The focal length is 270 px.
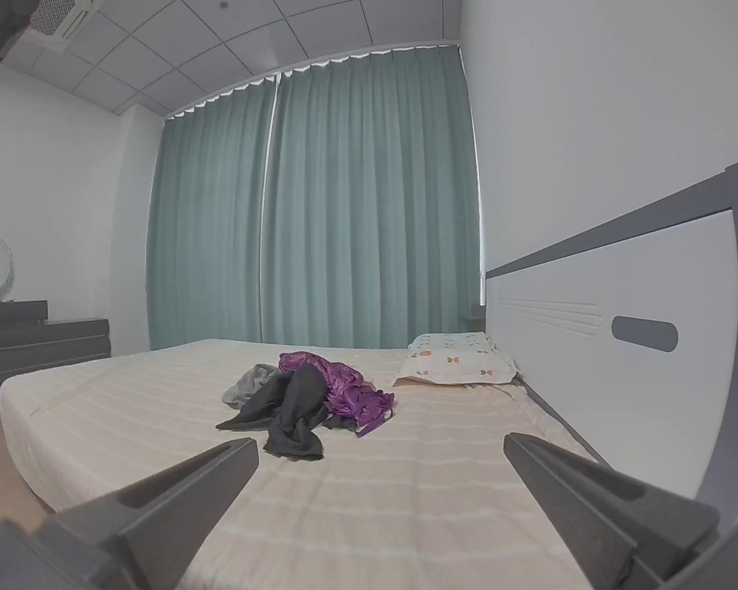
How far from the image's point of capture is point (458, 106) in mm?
1792

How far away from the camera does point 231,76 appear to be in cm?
208.8

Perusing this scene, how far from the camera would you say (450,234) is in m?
1.839

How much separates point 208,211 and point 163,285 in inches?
36.84

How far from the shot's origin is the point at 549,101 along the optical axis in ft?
1.797

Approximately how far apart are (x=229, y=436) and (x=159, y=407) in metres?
0.324

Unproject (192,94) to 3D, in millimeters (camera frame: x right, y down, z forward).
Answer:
(-1914, -2186, 2218)

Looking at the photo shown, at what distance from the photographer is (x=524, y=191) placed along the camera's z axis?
2.780 ft

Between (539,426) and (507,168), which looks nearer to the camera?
(539,426)

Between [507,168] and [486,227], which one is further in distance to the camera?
[486,227]

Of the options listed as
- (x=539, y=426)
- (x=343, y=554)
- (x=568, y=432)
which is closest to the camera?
(x=343, y=554)

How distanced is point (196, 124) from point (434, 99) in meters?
2.458

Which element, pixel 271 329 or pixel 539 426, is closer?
pixel 539 426

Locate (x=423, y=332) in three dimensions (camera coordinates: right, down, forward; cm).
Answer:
(38.8, 26.6, 188.5)

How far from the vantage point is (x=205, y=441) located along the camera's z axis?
50.9 centimetres

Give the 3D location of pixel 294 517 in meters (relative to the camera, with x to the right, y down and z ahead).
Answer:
(-0.112, 0.327, 0.319)

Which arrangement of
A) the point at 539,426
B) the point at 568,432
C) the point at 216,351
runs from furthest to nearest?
the point at 216,351, the point at 539,426, the point at 568,432

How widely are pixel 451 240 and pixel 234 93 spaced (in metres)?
2.647

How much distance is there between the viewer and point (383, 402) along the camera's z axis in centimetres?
73.3

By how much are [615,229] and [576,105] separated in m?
0.304

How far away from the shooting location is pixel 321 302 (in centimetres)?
202.4

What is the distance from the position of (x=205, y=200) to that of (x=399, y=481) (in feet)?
9.052

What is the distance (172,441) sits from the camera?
486mm
